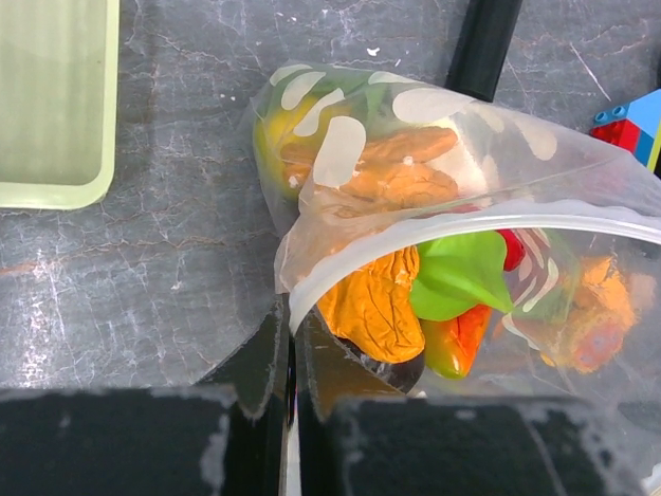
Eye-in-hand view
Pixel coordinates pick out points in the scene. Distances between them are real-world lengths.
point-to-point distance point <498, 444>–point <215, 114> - 30 centimetres.
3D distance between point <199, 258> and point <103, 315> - 7 centimetres.
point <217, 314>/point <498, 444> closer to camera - Point <498, 444>.
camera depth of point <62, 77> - 26 centimetres.
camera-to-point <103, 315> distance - 27 centimetres.
